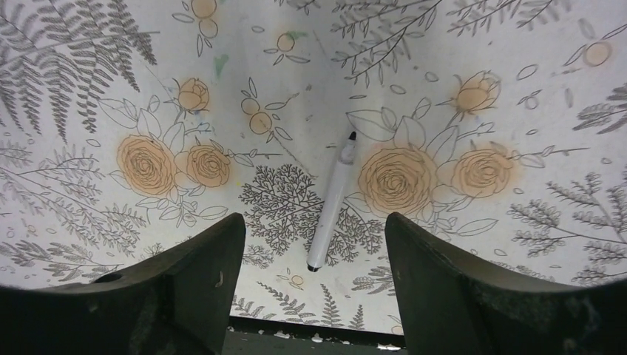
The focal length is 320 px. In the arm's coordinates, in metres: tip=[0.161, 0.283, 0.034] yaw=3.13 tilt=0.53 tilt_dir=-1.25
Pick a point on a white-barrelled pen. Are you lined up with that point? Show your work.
White-barrelled pen: pixel (336, 190)
Where the gripper would land: (324, 196)
Gap right in the picture ~ 0.006 m
Gap up in the picture ~ 0.004 m
Picture right, in the arm's axes = (cos(yaw), sin(yaw)) = (cos(3.13), sin(3.13)) = (-1.000, 0.012)
Picture up, in the arm's axes = (-sin(yaw), cos(yaw)) = (-0.012, -1.000)
Move = gap right * picture right + gap up * picture up = 0.006 * (-1.000, 0.012) + 0.004 * (-0.012, -1.000) = (-0.006, -0.004) m
Target = tip + move = (0.161, 0.283) + (-0.006, -0.004) = (0.155, 0.279) m
Distance to move = sqrt((-0.006)**2 + (-0.004)**2) = 0.007 m
Lined up (within 0.02 m)? 0.007 < 0.02, so yes
